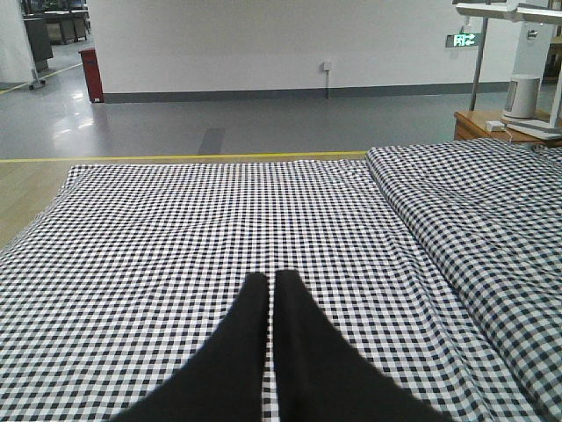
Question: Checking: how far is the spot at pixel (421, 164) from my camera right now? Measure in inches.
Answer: 50.2 inches

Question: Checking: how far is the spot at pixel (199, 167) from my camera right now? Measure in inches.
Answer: 57.8 inches

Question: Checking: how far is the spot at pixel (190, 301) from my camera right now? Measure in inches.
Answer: 32.3 inches

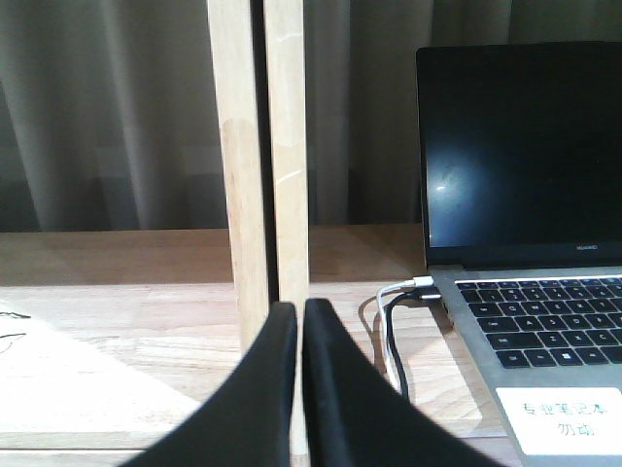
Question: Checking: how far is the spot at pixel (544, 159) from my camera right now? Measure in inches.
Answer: 18.5 inches

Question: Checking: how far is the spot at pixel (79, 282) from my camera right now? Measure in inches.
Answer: 19.4 inches

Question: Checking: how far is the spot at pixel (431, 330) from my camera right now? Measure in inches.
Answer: 15.7 inches

